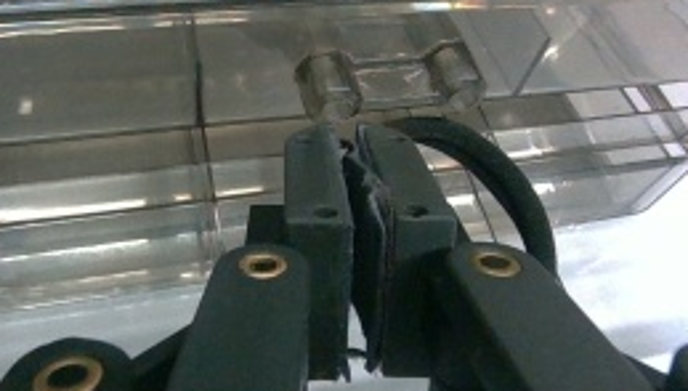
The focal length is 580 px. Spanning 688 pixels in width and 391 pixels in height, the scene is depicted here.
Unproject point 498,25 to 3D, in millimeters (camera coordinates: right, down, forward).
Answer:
(30, -33, 113)

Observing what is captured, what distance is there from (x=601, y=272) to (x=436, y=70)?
125 mm

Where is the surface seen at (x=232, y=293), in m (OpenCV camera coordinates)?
(-0.013, 0.011, 0.067)

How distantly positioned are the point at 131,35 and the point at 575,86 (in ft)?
0.335

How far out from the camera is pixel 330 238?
0.079 m

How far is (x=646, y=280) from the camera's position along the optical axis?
206 mm

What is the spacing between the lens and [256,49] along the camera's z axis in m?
0.101

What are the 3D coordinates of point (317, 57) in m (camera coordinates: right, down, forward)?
(-0.005, -0.026, 0.106)

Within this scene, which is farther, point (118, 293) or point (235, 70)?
point (118, 293)

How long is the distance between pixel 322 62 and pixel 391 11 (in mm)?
15

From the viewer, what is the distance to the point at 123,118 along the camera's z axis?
10.8cm

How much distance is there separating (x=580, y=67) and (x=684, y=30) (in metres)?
0.023

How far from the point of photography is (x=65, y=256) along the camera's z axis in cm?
15.0

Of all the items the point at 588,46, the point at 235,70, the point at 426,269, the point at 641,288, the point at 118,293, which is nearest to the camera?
the point at 426,269

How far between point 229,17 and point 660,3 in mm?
89

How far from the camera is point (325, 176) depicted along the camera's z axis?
9.1cm

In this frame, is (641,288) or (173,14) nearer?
(173,14)

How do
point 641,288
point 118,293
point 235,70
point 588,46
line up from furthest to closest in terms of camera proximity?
point 641,288 > point 118,293 > point 588,46 > point 235,70

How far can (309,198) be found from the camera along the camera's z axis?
0.277ft

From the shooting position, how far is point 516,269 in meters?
0.075

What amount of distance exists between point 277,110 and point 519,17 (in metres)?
0.051

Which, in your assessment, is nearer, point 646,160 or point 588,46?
point 588,46

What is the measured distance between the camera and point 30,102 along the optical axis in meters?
0.098
